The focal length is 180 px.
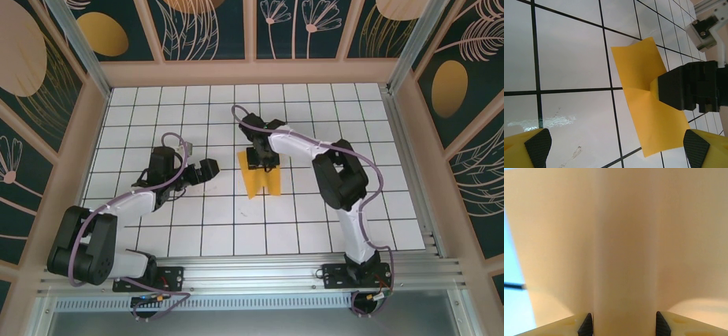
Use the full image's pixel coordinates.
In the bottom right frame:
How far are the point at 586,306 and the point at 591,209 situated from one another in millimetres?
61

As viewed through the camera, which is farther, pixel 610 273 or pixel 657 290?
pixel 657 290

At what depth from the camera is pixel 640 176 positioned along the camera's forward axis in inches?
3.19

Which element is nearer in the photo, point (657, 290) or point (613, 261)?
point (613, 261)

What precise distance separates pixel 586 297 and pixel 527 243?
0.049 metres

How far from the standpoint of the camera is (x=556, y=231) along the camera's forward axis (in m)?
0.104

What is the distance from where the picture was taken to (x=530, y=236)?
0.351ft

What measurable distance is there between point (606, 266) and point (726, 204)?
6.9 centimetres

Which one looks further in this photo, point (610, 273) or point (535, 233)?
point (535, 233)

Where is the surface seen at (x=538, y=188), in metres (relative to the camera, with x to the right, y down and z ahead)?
(-0.042, -0.035, 0.099)

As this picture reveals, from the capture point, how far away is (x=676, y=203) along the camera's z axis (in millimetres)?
93

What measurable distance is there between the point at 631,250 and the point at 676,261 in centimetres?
3.4

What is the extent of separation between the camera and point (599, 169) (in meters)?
0.084

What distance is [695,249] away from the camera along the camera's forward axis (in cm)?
9.8

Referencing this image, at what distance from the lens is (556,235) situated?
10.5cm

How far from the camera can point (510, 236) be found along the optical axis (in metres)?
0.108

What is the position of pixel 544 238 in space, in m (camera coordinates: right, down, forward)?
(-0.042, -0.008, 0.106)

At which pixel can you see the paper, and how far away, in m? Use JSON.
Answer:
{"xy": [624, 226], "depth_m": 0.081}
